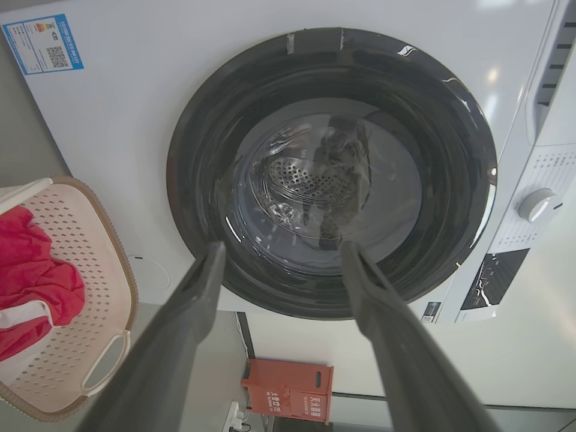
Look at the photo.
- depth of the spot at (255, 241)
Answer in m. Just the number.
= 0.589
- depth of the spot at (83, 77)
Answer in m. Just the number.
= 0.440
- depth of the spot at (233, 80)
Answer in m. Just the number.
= 0.396
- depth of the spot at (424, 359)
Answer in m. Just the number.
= 0.062
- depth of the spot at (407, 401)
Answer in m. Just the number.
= 0.060
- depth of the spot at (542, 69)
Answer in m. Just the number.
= 0.391
